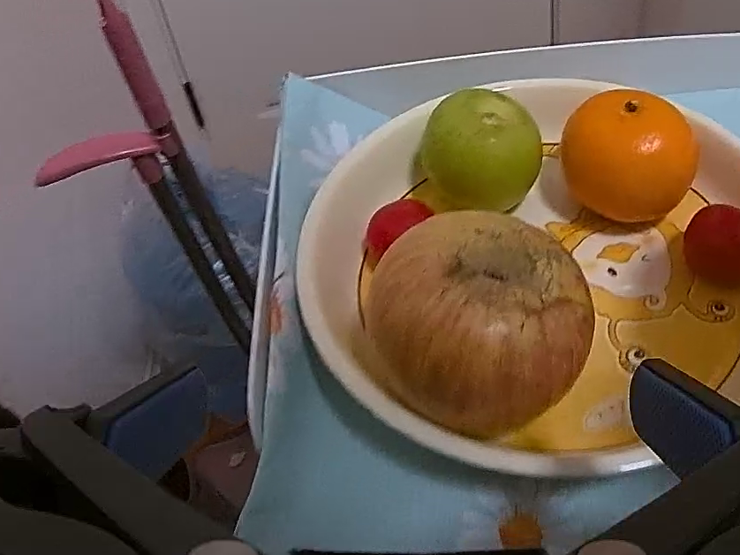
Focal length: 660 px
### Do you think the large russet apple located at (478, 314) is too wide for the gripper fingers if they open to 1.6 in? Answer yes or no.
Yes.

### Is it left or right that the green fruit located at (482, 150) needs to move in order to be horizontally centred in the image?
Left.

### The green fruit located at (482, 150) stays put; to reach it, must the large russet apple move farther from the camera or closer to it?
Farther.

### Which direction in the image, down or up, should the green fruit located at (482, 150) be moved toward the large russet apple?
Down.

